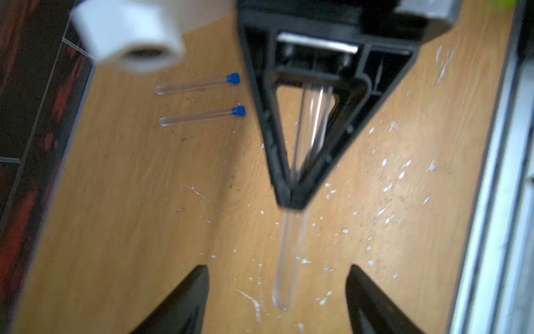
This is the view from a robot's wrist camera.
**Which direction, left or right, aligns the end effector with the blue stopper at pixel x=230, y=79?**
left

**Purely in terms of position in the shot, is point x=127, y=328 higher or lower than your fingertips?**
lower

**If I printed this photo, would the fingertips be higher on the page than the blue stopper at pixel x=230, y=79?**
no

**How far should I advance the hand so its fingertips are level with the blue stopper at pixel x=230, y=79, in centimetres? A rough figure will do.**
29

